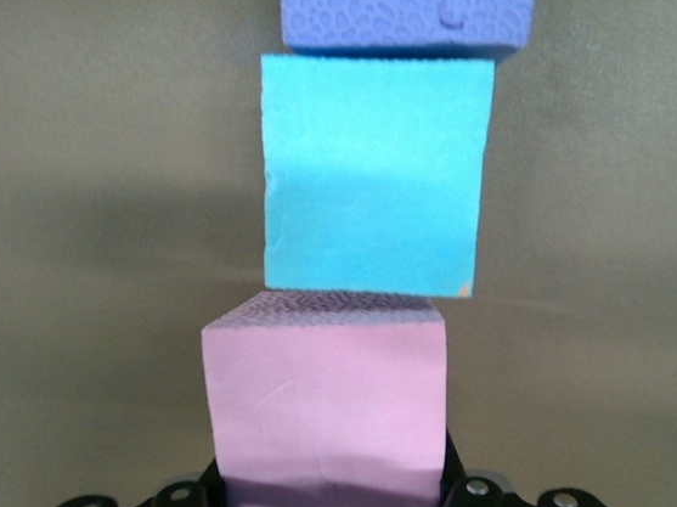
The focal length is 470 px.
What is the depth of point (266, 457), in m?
0.110
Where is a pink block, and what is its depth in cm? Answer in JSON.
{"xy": [326, 383], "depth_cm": 10.7}
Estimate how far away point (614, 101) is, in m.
0.167
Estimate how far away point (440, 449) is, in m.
0.112
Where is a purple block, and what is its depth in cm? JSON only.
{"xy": [334, 15], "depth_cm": 10.4}
